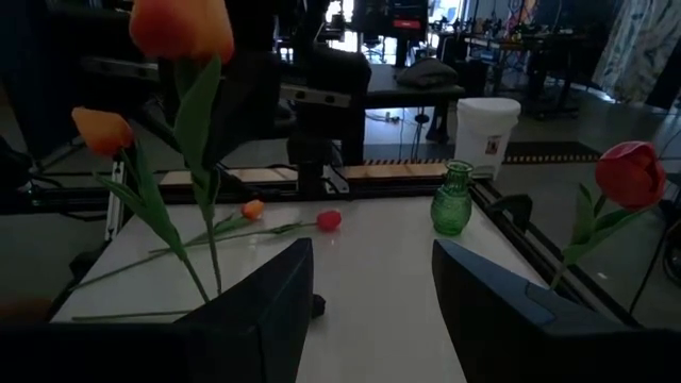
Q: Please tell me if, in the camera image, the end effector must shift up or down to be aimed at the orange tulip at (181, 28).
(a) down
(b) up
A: b
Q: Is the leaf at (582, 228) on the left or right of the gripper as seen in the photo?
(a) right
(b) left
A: a
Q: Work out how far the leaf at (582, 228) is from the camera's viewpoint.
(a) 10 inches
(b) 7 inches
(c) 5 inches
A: a
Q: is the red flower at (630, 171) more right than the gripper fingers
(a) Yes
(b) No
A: a
